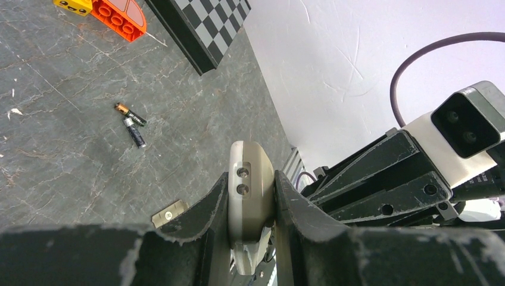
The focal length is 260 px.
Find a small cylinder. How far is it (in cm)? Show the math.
Location: (134, 132)
Edges: (126, 119), (142, 147)
Span in pixels = √((142 - 126)² + (147 - 119)²) = 32 px
True span ≈ 4.0 cm
Distance from the camera = focal length × true span / span in pixels = 260 × 4.0 / 32 = 32.5 cm
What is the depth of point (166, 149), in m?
0.374
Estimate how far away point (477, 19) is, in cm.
56.3
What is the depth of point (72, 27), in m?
0.292
